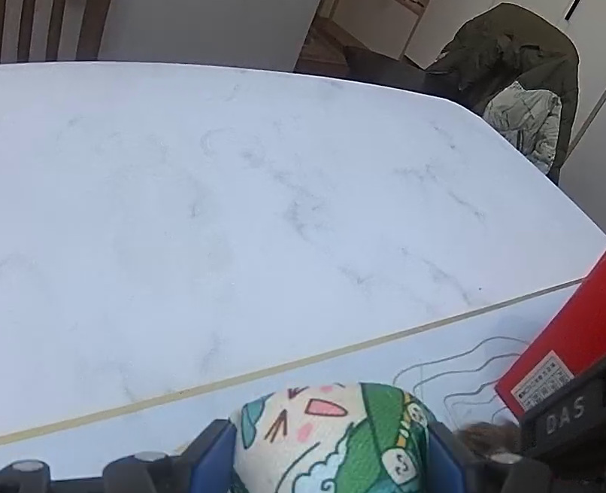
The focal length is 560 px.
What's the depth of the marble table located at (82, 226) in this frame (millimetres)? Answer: Estimated at 278 millimetres.
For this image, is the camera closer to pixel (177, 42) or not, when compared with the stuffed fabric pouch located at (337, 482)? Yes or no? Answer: no
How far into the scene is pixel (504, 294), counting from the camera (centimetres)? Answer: The depth is 36.1 centimetres.
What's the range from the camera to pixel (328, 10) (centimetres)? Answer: It's roughly 300.0 centimetres from the lens.
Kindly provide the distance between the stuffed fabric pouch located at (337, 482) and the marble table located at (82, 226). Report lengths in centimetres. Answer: Estimated: 20.9 centimetres.
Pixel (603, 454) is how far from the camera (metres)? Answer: The depth is 0.133 metres.
